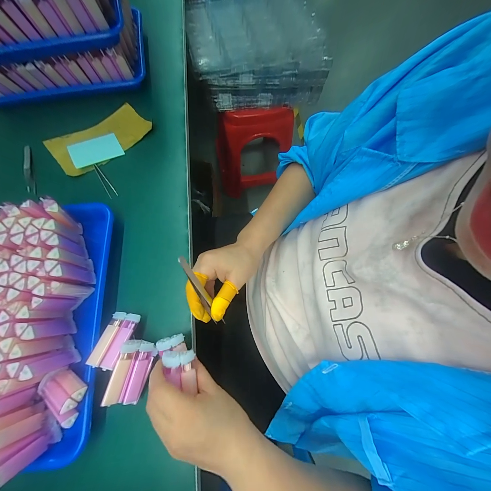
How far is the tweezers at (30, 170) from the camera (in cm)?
36.9
